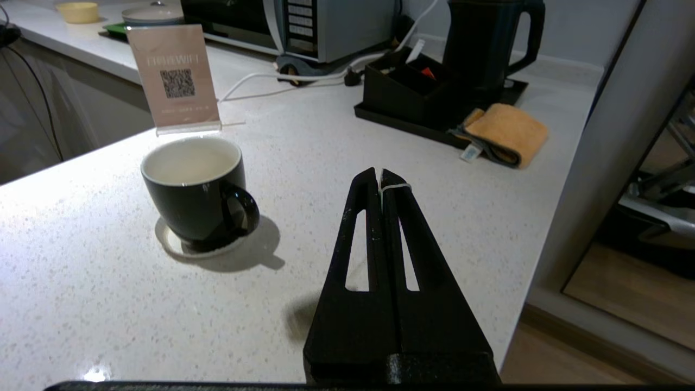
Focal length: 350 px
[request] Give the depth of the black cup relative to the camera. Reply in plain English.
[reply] 12.2 in, roughly.
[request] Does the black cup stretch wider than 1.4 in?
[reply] Yep.
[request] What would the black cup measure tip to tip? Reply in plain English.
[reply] I'd say 4.7 in.
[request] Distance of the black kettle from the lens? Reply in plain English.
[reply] I'd say 25.4 in.
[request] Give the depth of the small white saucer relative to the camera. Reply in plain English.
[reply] The depth is 14.6 in.
